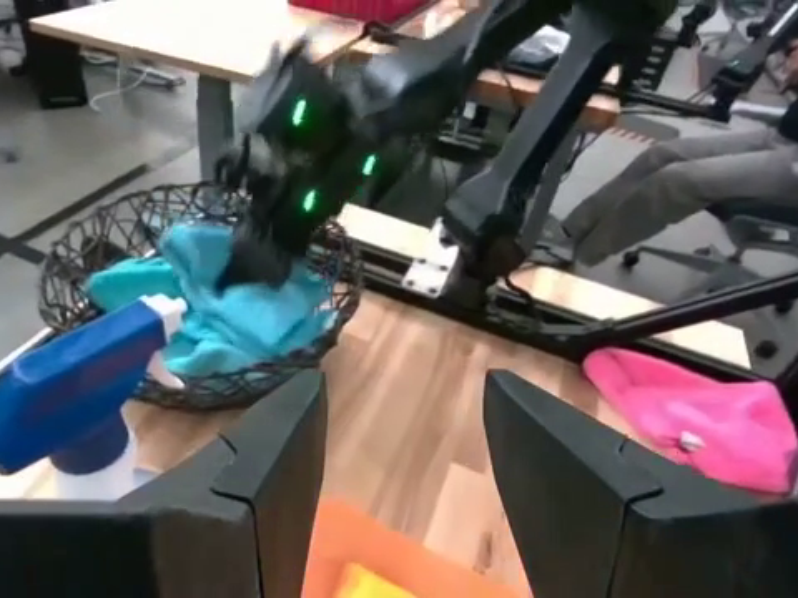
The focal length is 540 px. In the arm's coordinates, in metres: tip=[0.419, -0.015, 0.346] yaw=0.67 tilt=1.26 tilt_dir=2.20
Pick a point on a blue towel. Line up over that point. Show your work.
Blue towel: pixel (246, 324)
Where the gripper would land: below the picture
Gap right in the picture: about -0.089 m
Gap up in the picture: about 0.303 m
Picture right, in the arm's axes = (cos(yaw), sin(yaw)) = (cos(0.67), sin(0.67)) = (0.784, 0.621)
Picture up, in the arm's axes = (-sin(yaw), cos(yaw)) = (-0.621, 0.784)
Move = gap right * picture right + gap up * picture up = -0.089 * (0.784, 0.621) + 0.303 * (-0.621, 0.784) = (-0.258, 0.182) m
Goal = tip + move = (0.419, -0.015) + (-0.258, 0.182) = (0.161, 0.167) m
Distance to move = sqrt((-0.258)^2 + 0.182^2) = 0.316 m
Already lined up (within 0.02 m)? 0.316 >= 0.02, so no
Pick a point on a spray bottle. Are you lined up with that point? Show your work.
Spray bottle: pixel (50, 414)
Where the gripper would land: below the picture
Gap right in the picture: about -0.122 m
Gap up in the picture: about 0.063 m
Picture right, in the arm's axes = (cos(yaw), sin(yaw)) = (cos(0.67), sin(0.67)) = (0.784, 0.621)
Picture up, in the arm's axes = (-sin(yaw), cos(yaw)) = (-0.621, 0.784)
Move = gap right * picture right + gap up * picture up = -0.122 * (0.784, 0.621) + 0.063 * (-0.621, 0.784) = (-0.135, -0.026) m
Goal = tip + move = (0.419, -0.015) + (-0.135, -0.026) = (0.284, -0.041) m
Distance to move = sqrt((-0.135)^2 + (-0.026)^2) = 0.137 m
Lined up (within 0.02 m)? 0.137 >= 0.02, so no
